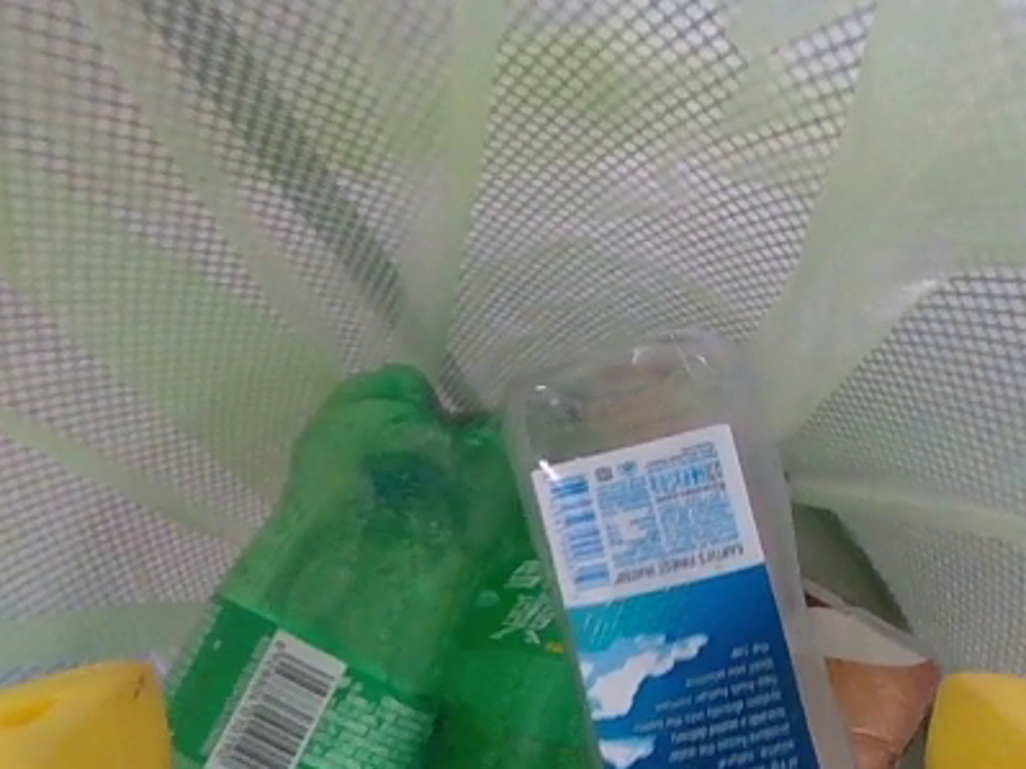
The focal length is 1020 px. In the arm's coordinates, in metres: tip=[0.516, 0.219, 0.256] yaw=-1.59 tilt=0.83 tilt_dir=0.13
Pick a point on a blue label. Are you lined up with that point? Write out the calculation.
Blue label: pixel (685, 659)
Where the gripper would land if lowered straight down: (643, 735)
Gap right in the image ≈ 0.009 m
Gap up in the image ≈ 0.014 m
Image right, in the arm's axes = (cos(yaw), sin(yaw)) = (cos(-1.59), sin(-1.59)) = (-0.019, -1.000)
Image up, in the arm's axes = (-sin(yaw), cos(yaw)) = (1.000, -0.019)
Move = gap right · image right + gap up · image up = 0.009 · (-0.019, -1.000) + 0.014 · (1.000, -0.019) = (0.014, -0.009) m
New position = tip + move = (0.516, 0.219) + (0.014, -0.009) = (0.530, 0.210) m
Distance to move = √(0.014² + (-0.009)²) = 0.017 m
Lined up (within 0.02 m)? 0.017 < 0.02, so yes
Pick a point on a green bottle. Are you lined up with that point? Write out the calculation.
Green bottle: pixel (351, 698)
Where the gripper would land if lowered straight down: (643, 735)
Gap right in the image ≈ -0.063 m
Gap up in the image ≈ 0.008 m
Image right, in the arm's axes = (cos(yaw), sin(yaw)) = (cos(-1.59), sin(-1.59)) = (-0.019, -1.000)
Image up, in the arm's axes = (-sin(yaw), cos(yaw)) = (1.000, -0.019)
Move = gap right · image right + gap up · image up = -0.063 · (-0.019, -1.000) + 0.008 · (1.000, -0.019) = (0.009, 0.063) m
New position = tip + move = (0.516, 0.219) + (0.009, 0.063) = (0.525, 0.282) m
Distance to move = √(0.009² + 0.063²) = 0.064 m
Lined up (within 0.02 m)? 0.064 ≥ 0.02, so no
